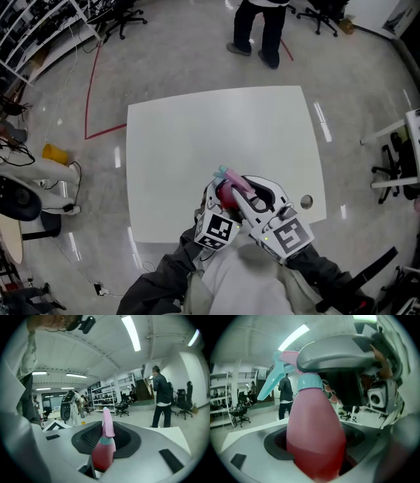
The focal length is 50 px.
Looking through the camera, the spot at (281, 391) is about 104.8 cm away.
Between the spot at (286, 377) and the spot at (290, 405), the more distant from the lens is the spot at (290, 405).
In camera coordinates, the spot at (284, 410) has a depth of 116.4 cm.
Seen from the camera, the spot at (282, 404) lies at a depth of 110.7 cm.
